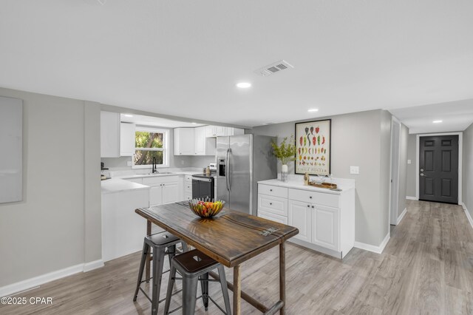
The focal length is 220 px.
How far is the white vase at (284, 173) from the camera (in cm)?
417.6
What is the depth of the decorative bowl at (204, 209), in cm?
202.0
